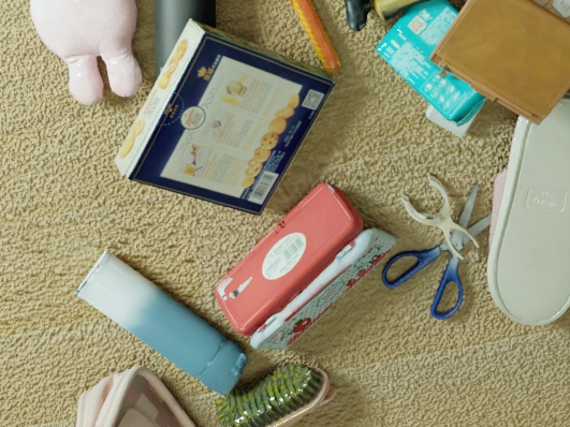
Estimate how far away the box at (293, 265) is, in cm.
114.0
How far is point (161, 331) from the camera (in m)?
1.13
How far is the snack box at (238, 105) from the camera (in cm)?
106.0
